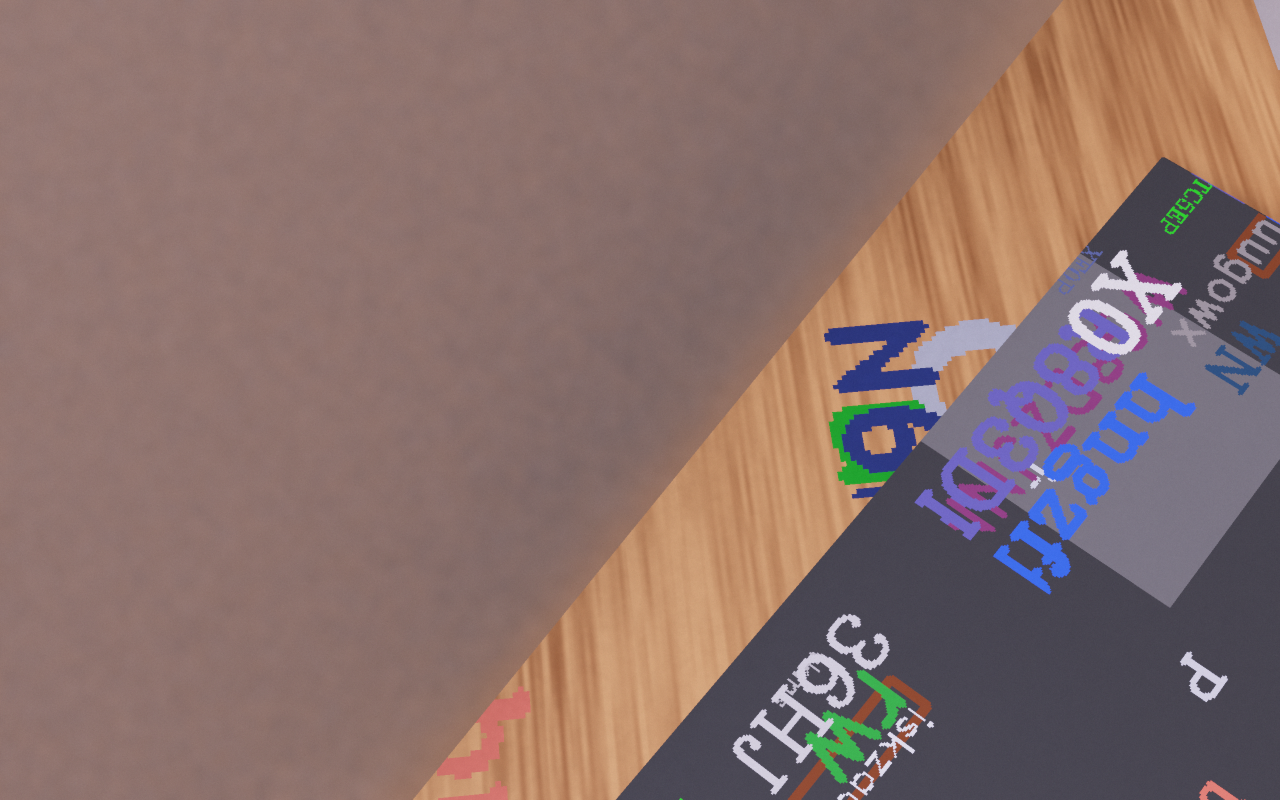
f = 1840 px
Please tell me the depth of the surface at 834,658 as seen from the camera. 0.238 meters
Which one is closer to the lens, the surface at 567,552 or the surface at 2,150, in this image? The surface at 2,150
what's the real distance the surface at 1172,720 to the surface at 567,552 0.081 meters
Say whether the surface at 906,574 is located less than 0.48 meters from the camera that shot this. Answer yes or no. Yes
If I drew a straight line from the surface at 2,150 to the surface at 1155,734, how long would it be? 0.169 meters
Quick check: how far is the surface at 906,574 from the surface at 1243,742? 0.047 meters
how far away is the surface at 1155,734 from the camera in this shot 0.232 meters
